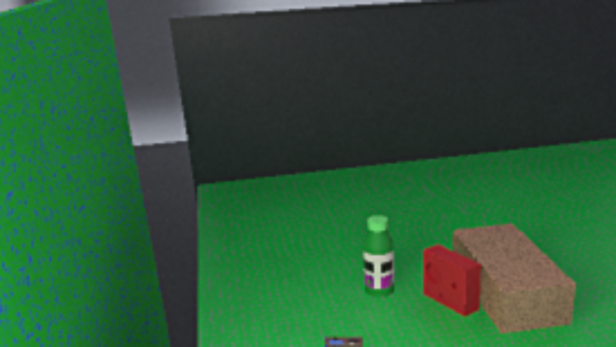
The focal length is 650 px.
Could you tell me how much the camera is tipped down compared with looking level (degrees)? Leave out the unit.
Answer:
18
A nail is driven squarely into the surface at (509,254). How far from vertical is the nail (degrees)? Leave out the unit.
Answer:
0
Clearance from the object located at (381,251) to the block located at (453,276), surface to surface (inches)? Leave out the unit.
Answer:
1.8
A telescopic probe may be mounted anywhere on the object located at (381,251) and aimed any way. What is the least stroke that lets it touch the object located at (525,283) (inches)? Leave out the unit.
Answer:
4.5
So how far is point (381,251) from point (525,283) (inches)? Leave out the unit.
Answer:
8.4
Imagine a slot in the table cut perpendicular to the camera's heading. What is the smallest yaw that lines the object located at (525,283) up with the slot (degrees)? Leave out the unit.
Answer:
84
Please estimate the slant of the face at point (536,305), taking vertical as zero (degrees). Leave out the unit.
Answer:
0
